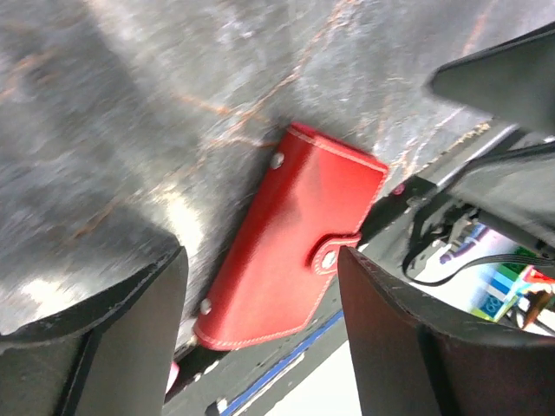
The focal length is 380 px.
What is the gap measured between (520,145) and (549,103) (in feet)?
0.56

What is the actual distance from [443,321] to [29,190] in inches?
4.29

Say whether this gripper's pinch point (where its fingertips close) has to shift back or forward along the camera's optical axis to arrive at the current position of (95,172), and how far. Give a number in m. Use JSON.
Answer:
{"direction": "back", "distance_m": 0.039}

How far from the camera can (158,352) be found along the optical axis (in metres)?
0.11

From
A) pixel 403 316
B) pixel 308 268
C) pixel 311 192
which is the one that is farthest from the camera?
pixel 308 268

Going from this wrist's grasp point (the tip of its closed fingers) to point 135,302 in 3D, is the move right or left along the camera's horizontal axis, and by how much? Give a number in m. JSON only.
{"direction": "left", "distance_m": 0.028}

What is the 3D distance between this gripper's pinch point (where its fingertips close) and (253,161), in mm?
38

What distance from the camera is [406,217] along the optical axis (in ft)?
0.92

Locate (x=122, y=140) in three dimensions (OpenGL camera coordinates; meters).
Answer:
(-0.046, 0.020, -0.111)

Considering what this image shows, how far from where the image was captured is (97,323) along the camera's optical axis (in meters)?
0.08

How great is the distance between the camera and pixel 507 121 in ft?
0.62

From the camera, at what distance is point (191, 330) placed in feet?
0.60

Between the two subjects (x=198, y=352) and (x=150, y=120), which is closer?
(x=150, y=120)

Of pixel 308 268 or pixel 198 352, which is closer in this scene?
pixel 308 268

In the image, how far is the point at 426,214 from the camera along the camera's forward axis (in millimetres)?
288

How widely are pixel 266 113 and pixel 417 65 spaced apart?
0.09 meters

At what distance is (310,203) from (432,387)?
9.9 cm

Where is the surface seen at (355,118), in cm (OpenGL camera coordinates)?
(3.6, 4.2, -17.8)

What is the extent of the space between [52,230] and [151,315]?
41mm

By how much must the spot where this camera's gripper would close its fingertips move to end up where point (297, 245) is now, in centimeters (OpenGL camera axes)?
(1.6, 0.2, -1.9)

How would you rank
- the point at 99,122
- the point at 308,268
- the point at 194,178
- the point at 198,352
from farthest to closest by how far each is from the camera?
the point at 198,352
the point at 308,268
the point at 194,178
the point at 99,122

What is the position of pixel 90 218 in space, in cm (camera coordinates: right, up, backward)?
(-5.9, -0.3, -11.7)

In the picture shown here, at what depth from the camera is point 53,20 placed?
0.279 ft

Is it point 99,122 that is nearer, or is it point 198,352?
point 99,122

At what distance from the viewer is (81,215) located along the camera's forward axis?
114mm

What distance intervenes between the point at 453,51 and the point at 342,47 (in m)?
0.09

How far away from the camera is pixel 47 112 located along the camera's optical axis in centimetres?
9.4
